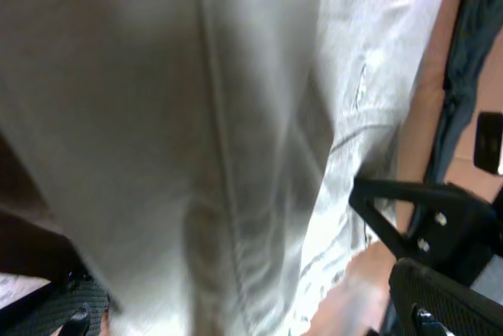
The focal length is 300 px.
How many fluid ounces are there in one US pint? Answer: There are 16 US fluid ounces in one US pint.
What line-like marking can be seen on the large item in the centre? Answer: A long seam runs down along it.
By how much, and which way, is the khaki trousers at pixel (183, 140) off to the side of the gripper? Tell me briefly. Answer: Measured left/right from the fingertips, the khaki trousers at pixel (183, 140) sits 2.2 cm left.
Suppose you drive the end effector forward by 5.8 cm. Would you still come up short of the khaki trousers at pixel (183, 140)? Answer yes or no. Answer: no
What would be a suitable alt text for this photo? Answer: A close-up, slightly blurry view of greyish-beige cloth with black gripper parts at the edges.
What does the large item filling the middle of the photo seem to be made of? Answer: Woven fabric
